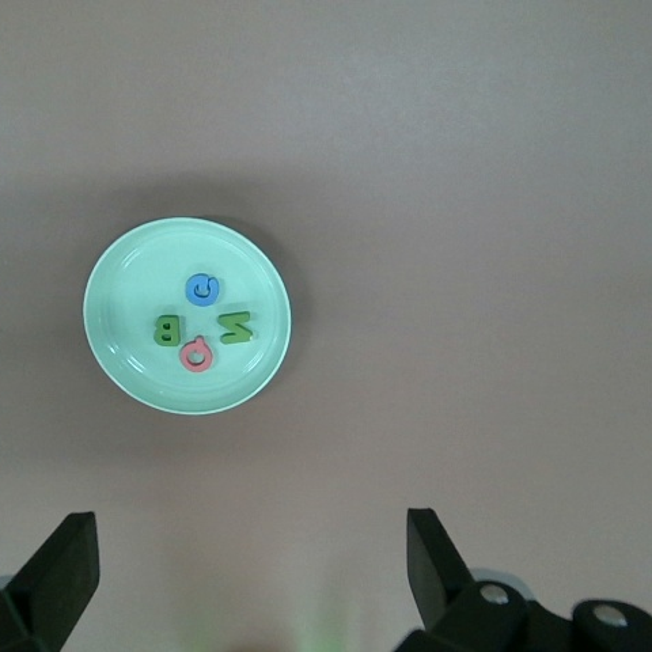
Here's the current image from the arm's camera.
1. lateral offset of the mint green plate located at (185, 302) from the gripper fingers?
Left 8.6 centimeters
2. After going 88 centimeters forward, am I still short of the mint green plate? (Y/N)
N
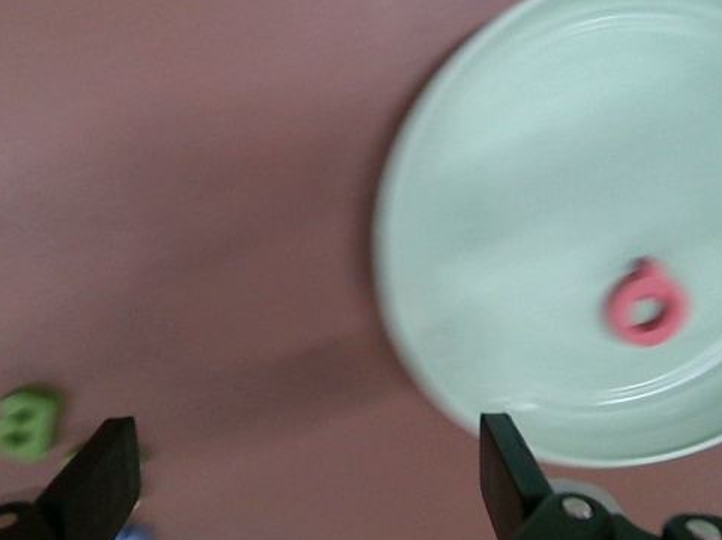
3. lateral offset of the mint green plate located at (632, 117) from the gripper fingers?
Right 12.5 centimeters
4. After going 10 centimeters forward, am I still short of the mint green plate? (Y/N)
N
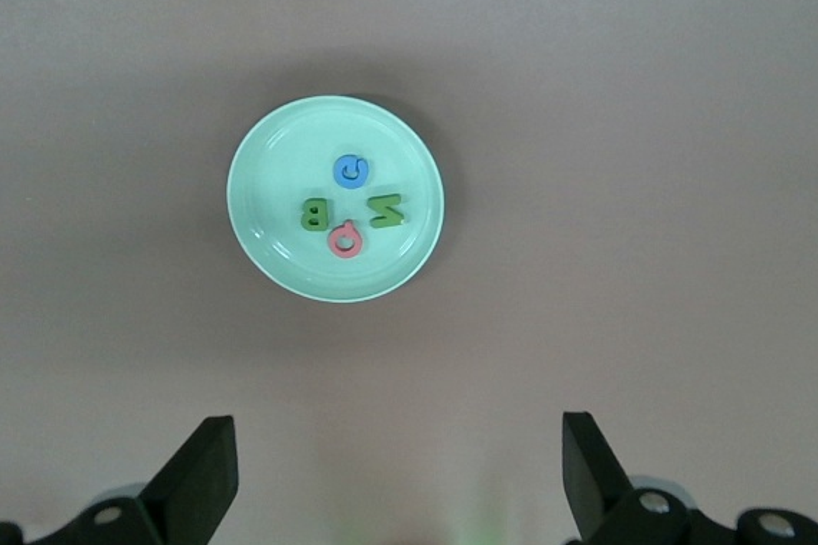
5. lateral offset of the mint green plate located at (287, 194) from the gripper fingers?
Left 12.7 centimeters
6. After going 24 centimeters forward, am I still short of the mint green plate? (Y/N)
Y
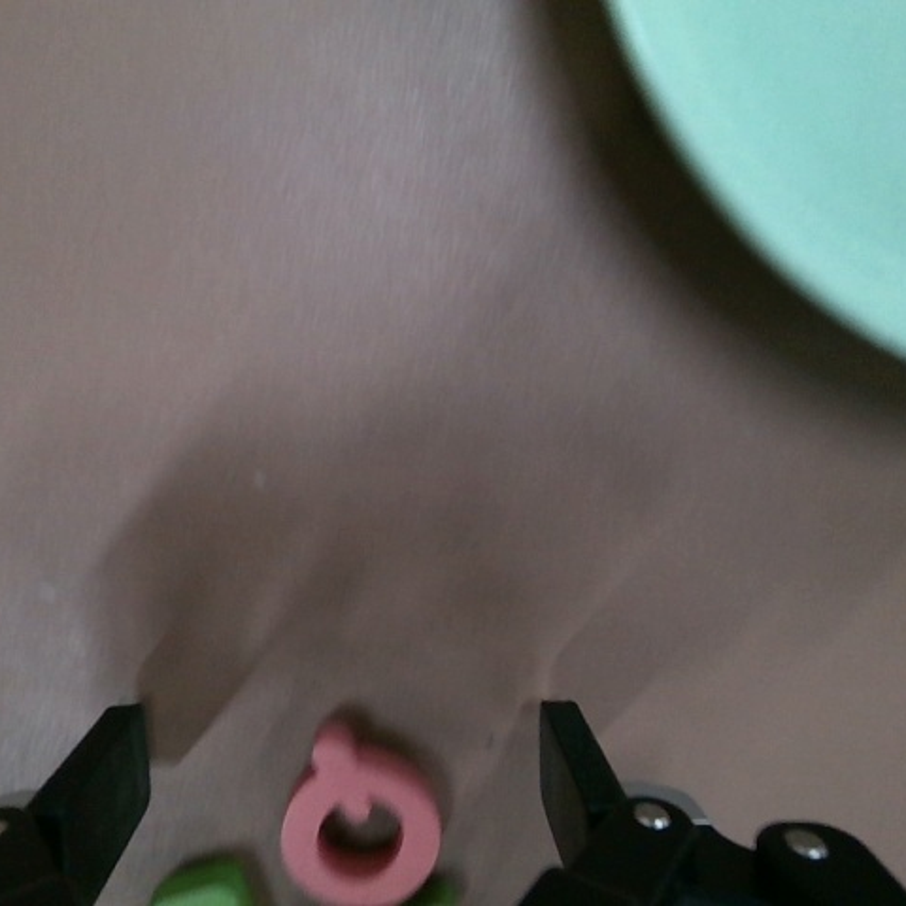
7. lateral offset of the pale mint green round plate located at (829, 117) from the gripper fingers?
Right 9.2 centimeters
